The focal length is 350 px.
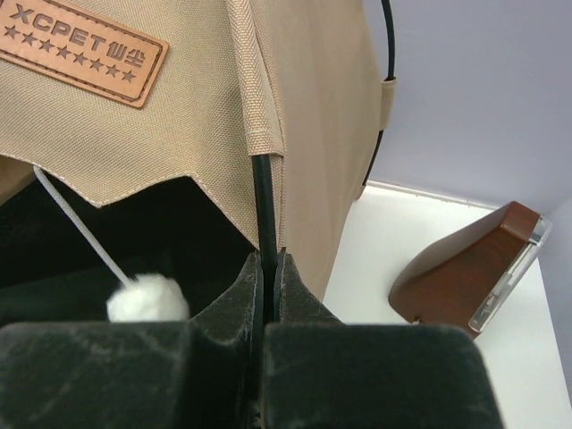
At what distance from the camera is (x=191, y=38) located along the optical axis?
13.8 centimetres

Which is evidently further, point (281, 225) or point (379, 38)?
point (379, 38)

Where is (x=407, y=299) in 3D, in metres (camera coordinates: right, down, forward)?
(0.143, 0.100, 0.421)

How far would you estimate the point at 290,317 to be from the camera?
83 mm

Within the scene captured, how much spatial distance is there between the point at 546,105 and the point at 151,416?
51.2cm

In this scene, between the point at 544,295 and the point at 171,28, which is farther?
the point at 544,295

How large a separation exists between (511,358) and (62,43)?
0.531 meters

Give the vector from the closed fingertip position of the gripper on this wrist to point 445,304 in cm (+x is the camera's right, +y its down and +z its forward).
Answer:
(17.6, 7.6, 22.9)

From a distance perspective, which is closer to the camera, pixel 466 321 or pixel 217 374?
pixel 217 374

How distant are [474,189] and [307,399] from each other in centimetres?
59.5

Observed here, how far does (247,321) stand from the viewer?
0.268 feet

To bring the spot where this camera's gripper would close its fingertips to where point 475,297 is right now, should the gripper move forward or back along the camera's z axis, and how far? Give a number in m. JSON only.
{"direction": "forward", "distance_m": 0.198}

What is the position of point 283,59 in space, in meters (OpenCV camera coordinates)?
(-0.002, -0.059, 0.132)

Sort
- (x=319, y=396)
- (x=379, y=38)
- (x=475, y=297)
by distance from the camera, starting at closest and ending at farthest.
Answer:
(x=319, y=396) < (x=475, y=297) < (x=379, y=38)

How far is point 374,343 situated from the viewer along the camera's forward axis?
0.033 metres

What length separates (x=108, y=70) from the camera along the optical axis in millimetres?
135

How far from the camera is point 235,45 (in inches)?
4.33

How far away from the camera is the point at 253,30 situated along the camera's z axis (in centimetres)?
11.2

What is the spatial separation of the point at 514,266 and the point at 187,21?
12.41 inches

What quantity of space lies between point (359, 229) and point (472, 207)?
7.73 inches

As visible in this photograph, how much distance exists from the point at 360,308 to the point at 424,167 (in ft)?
0.777

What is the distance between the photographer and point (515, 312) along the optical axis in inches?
18.37

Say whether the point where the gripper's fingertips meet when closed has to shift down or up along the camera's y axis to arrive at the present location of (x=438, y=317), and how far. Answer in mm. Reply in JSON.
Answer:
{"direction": "down", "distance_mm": 96}

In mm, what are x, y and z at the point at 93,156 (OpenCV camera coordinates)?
(-76, -23, 136)

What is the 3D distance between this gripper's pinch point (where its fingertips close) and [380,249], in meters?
0.379

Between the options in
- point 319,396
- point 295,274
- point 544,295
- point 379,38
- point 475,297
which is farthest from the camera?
point 544,295

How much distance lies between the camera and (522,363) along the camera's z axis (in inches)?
16.93
